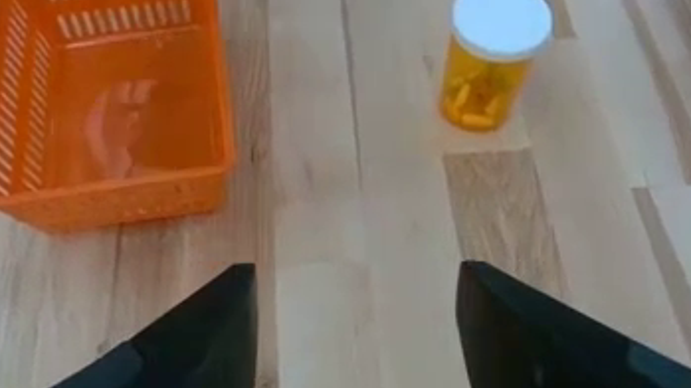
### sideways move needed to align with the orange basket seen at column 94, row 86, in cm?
Left 13.0 centimeters

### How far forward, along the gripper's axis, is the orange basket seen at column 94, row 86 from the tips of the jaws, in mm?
About 259 millimeters

